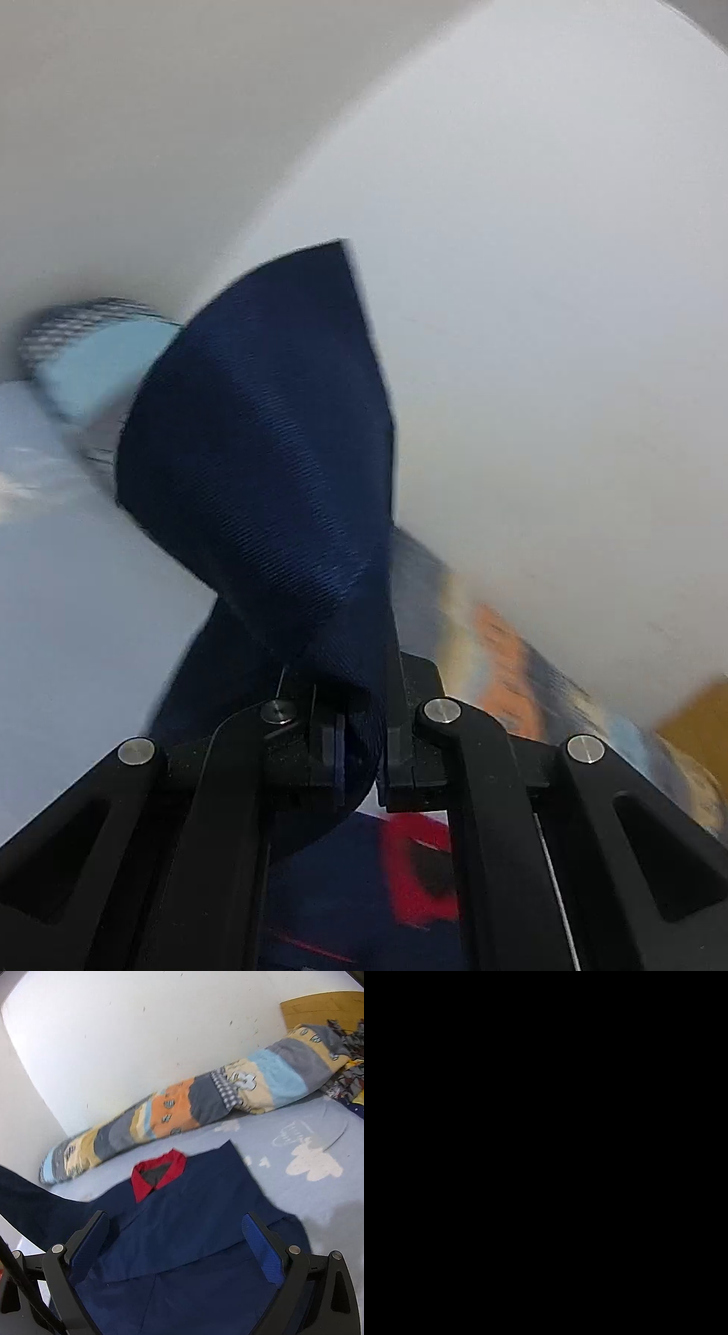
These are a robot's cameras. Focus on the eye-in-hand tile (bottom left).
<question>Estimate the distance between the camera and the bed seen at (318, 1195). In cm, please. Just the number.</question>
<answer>22.8</answer>
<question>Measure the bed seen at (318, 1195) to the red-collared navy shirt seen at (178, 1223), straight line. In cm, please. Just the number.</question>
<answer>27.3</answer>
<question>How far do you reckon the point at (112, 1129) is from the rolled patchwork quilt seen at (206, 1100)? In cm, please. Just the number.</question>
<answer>42.2</answer>
